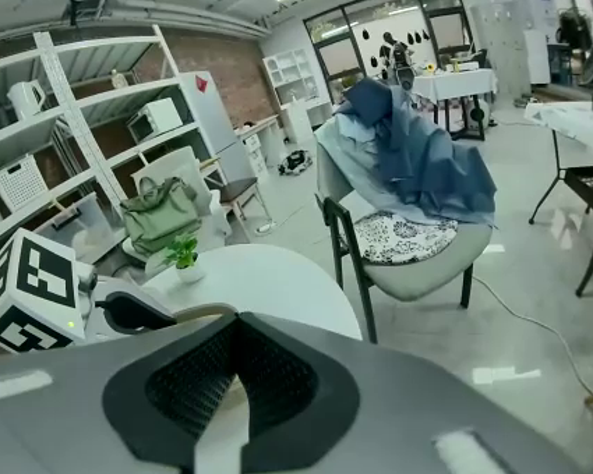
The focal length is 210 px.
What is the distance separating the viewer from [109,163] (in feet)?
2.919

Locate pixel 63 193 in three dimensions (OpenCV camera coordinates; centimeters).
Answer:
(-118.2, -19.9, 65.3)

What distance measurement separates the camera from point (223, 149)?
1.871 m

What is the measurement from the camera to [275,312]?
0.946 feet

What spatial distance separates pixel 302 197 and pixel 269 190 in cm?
52.2

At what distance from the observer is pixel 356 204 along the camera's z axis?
5.462 ft

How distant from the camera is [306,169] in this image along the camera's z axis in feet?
8.514

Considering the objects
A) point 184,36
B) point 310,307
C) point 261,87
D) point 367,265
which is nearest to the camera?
point 310,307

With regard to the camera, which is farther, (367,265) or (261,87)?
(261,87)

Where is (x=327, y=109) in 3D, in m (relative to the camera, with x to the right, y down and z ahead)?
(0.767, -2.697, 4.136)

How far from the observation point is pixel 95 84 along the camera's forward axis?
103.1 cm

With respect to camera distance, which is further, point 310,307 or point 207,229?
point 207,229

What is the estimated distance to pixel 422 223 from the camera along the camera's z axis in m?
0.647

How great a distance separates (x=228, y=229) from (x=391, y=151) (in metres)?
0.816

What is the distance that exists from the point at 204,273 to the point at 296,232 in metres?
1.201

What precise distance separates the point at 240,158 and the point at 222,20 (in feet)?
8.096

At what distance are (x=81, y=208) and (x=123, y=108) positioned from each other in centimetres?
109.1

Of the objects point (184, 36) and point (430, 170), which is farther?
point (184, 36)

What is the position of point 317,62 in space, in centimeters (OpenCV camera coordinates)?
(64.1, -365.0, 368.7)

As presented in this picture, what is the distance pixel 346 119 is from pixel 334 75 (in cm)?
453.1

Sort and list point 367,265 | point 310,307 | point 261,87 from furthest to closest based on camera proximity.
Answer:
point 261,87 > point 367,265 > point 310,307

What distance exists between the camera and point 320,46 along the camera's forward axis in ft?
11.763

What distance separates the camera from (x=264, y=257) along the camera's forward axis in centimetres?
39.3
